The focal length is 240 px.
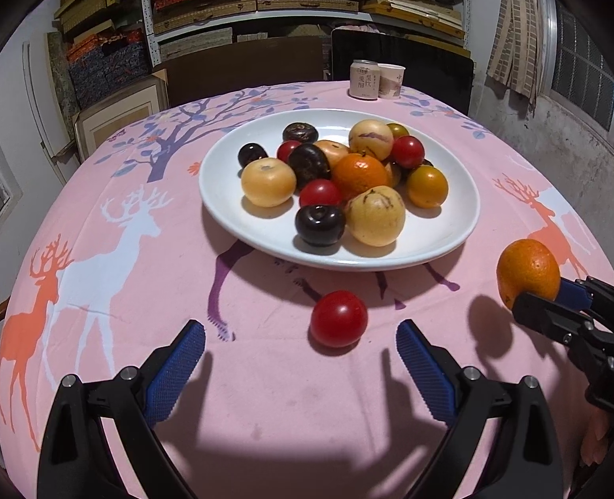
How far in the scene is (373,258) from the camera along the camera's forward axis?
0.16 m

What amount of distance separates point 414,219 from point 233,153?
7.38 inches

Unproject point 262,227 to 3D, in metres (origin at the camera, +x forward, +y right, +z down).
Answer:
(0.177, -0.033, -0.016)

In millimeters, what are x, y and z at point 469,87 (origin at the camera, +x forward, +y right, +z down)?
(1094, 1109, -1102)

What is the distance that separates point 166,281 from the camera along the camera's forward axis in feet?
0.52

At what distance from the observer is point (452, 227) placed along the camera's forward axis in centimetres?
16.5

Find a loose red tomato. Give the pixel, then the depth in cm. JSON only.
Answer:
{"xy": [338, 318], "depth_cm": 11.6}

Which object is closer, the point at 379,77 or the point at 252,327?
the point at 252,327

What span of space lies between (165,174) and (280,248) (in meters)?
0.22

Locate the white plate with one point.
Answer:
(233,209)

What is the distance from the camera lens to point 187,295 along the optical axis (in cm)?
15.2

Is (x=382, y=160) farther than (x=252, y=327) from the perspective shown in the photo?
Yes

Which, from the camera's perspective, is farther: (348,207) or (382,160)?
(382,160)

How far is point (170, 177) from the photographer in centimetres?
24.9

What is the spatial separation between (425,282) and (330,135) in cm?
21.4

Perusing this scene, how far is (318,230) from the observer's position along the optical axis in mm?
149

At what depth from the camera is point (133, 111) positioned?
0.88m

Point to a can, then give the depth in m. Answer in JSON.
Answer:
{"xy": [364, 80], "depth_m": 0.411}

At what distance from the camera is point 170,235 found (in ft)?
0.62

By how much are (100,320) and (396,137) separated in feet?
1.08

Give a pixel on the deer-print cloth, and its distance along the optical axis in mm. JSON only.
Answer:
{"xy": [106, 249], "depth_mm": 175}

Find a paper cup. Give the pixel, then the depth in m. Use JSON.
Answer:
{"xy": [391, 81], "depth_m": 0.424}
